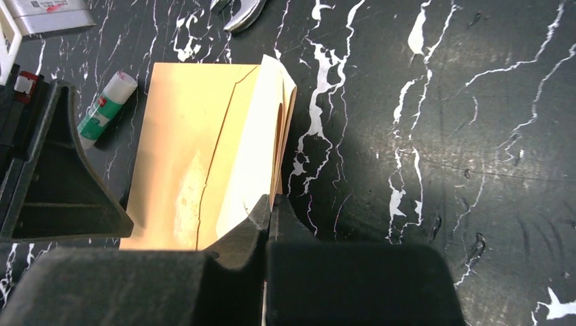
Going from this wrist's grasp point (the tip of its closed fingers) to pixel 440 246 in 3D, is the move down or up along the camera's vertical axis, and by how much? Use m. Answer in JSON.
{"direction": "down", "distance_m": 0.027}

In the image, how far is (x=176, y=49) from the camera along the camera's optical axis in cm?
25.4

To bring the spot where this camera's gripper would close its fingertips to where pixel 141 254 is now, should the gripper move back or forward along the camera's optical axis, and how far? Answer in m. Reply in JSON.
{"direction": "back", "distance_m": 0.116}

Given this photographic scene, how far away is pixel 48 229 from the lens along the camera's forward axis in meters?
0.19

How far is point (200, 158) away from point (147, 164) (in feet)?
0.19

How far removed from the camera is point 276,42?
214mm

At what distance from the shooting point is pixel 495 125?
155 millimetres

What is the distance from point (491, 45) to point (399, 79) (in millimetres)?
49

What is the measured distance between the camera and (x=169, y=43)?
0.26m

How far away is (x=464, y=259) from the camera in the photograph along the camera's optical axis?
0.511ft

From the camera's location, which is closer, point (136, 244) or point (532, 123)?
point (532, 123)

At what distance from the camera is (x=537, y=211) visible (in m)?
0.14

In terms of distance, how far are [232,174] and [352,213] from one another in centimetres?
8.9

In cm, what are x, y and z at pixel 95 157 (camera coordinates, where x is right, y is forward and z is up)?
(-19.1, 28.9, 0.8)

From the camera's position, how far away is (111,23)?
29.4cm

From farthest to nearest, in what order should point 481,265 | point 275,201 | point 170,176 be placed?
point 170,176 → point 481,265 → point 275,201

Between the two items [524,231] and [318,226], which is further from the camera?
[318,226]

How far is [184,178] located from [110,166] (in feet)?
0.31

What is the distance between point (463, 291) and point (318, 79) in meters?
0.15

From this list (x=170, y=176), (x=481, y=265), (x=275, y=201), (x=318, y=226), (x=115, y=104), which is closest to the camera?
(x=275, y=201)

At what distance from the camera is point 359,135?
0.604 feet

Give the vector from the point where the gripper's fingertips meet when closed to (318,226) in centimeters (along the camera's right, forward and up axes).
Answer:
(2.7, 4.1, -2.1)

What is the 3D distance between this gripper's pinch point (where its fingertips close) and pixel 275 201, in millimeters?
19

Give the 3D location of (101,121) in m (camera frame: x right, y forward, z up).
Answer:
(-0.172, 0.269, 0.041)

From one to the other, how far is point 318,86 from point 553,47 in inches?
4.90

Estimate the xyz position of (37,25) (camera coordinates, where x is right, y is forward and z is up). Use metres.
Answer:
(-0.149, 0.173, 0.084)

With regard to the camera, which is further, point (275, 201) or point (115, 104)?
point (115, 104)
